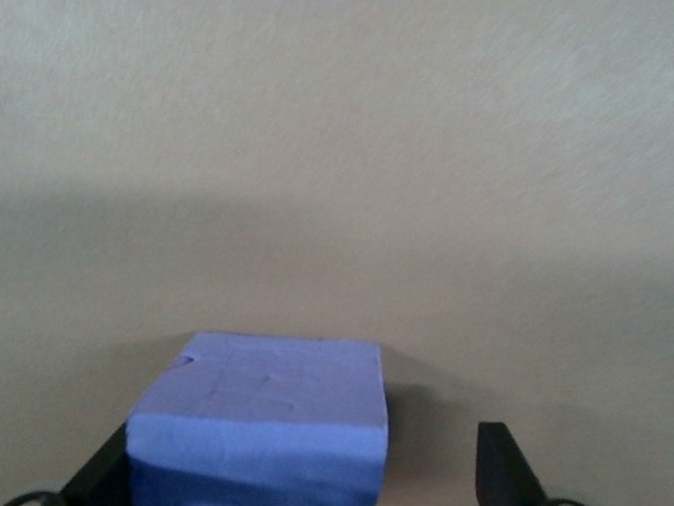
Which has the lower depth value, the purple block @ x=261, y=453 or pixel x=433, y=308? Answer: The purple block @ x=261, y=453.
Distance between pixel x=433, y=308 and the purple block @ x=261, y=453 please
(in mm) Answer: 75 millimeters.
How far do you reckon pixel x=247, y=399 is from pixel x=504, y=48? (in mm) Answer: 123 millimeters.
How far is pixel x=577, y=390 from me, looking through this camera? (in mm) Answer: 177 millimeters.
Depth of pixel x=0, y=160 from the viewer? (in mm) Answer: 174 millimeters.
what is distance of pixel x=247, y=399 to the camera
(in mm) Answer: 134 millimeters.
